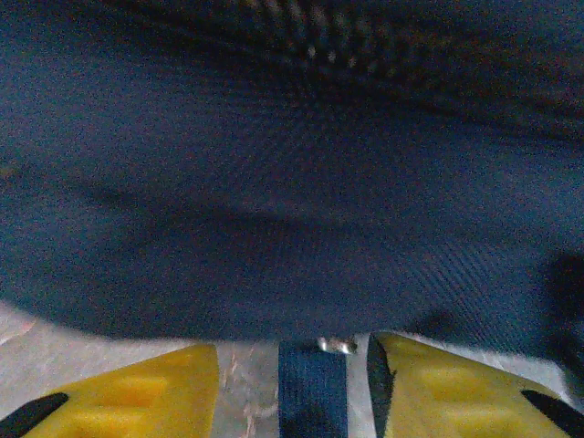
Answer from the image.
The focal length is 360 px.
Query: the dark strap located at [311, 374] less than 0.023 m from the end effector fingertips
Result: No
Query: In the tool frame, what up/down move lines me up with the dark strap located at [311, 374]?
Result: Down by 0.030 m
